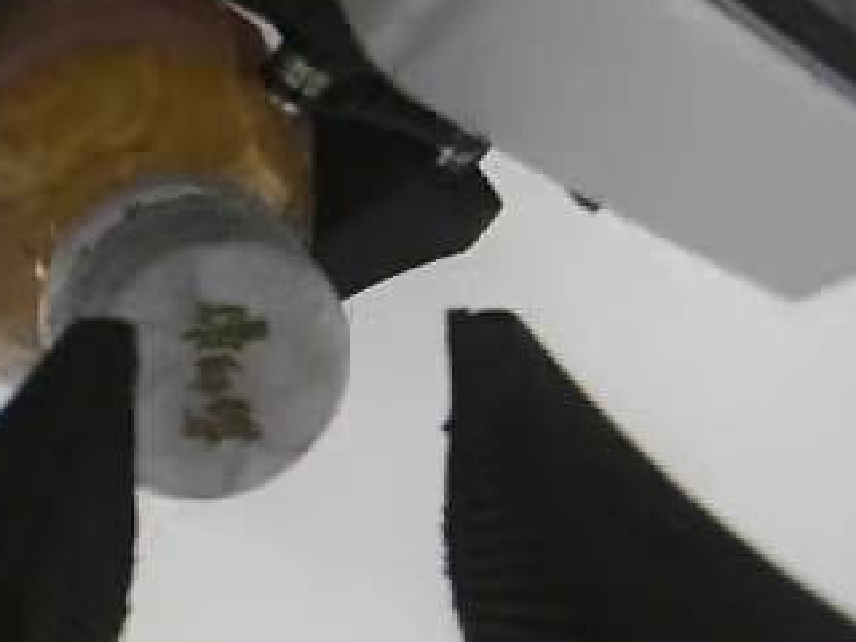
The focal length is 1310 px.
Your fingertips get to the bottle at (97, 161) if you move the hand 2.5 centimeters to the left, 0.1 centimeters up and 5.4 centimeters forward.
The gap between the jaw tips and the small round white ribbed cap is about 2.0 centimeters.
